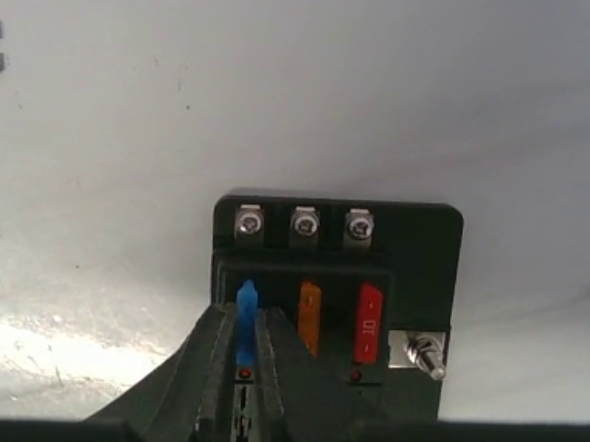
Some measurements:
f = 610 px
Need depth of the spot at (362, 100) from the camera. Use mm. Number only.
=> 168
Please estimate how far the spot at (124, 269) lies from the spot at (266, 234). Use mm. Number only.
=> 42
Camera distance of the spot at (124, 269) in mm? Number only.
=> 171
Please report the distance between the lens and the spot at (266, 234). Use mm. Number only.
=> 165
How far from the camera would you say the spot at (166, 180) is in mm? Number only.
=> 167
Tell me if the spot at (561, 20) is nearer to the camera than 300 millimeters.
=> Yes
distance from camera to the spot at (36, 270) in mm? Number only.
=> 168
